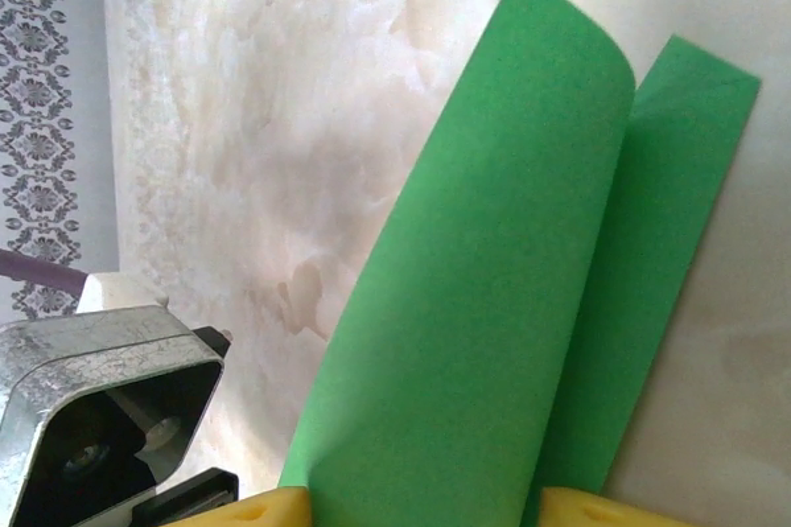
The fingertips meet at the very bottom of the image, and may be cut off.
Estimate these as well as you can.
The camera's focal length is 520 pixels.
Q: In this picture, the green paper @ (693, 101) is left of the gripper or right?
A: right
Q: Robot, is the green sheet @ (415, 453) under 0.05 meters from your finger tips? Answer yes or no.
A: yes
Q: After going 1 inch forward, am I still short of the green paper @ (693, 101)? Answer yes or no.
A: no
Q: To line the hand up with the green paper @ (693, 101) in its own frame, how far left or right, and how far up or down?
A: right by 0.039 meters, up by 0.068 meters
